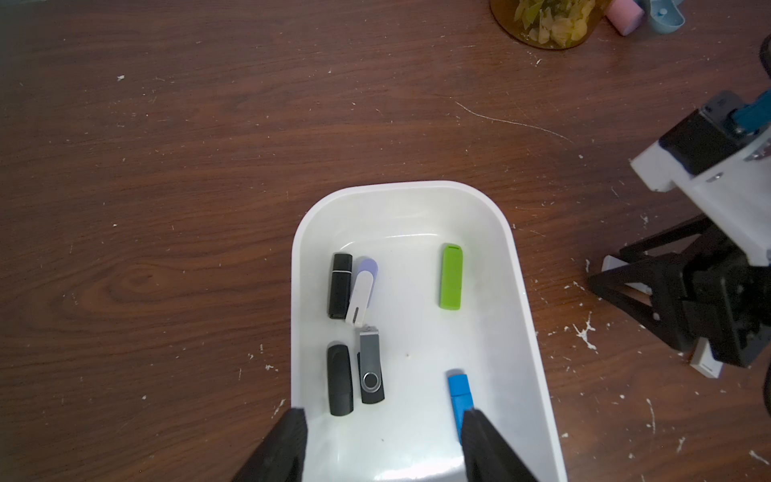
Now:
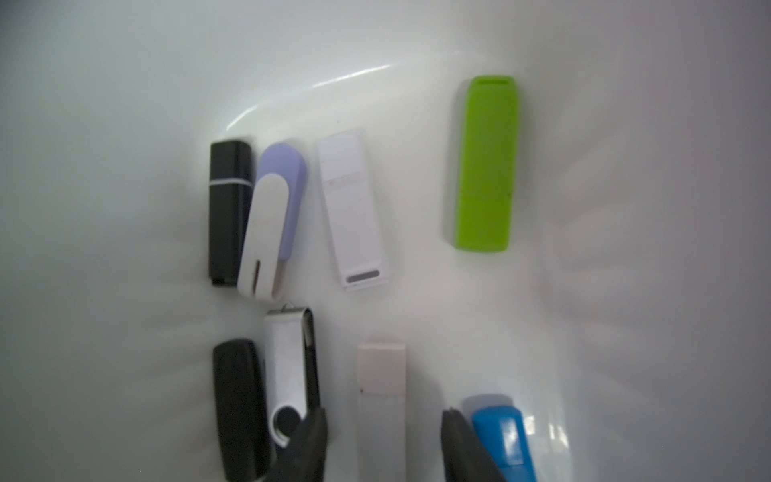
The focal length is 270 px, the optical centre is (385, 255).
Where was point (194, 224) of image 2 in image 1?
[323, 288]
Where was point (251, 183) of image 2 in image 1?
[351, 272]
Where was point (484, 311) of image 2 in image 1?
[450, 333]
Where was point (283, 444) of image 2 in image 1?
[368, 391]
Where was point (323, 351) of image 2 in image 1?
[380, 351]
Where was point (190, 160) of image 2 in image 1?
[327, 260]
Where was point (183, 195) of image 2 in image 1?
[322, 275]
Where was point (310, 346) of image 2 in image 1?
[378, 347]
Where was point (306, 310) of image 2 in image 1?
[378, 330]
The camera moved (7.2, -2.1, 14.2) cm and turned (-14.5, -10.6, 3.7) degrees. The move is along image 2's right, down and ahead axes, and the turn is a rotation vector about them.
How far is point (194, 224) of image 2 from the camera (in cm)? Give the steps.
In image 1: (323, 288)
Lens distortion: small
Without the rotation = (323, 288) rotated by (14.5, 10.6, -3.7) degrees = (374, 221)
Shift in x = 374 − 194 = 180 px
Pixels from centre = 374 − 385 = -11 px
Depth = (focal length × move right − pixels from centre × move ahead) ÷ shift = (270 × 7.2 − (-11) × 14.2) ÷ 180 = (1944 − (-156.2)) ÷ 180 = 2100.2 ÷ 180 = 11.7 cm
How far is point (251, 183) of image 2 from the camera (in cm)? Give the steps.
In image 1: (351, 272)
Lens distortion: small
Without the rotation = (351, 272) rotated by (14.5, 10.6, -3.7) degrees = (400, 204)
Shift in x = 400 − 251 = 149 px
Pixels from centre = 400 − 385 = 15 px
Depth = (focal length × move right − pixels from centre × move ahead) ÷ shift = (270 × 7.2 − 15 × 14.2) ÷ 149 = (1944 − 213) ÷ 149 = 1731 ÷ 149 = 11.6 cm
